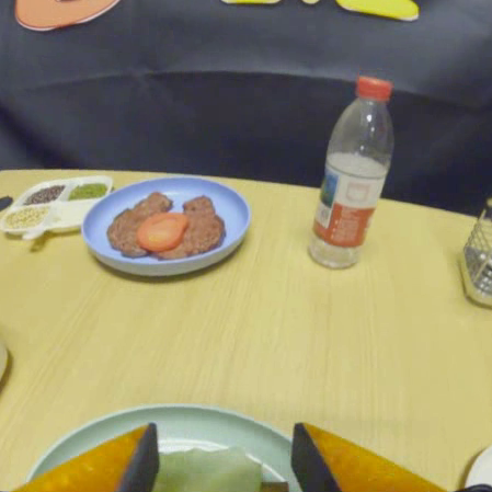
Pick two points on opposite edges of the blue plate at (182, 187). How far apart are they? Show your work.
Real span ≈ 20.9 cm
Opposite edges: (82, 233), (249, 219)
Apparent span = √((249 − 82)² + (233 − 219)²) = 168 px
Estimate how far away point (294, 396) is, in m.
0.259
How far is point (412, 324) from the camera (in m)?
0.322
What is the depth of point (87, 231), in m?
0.396
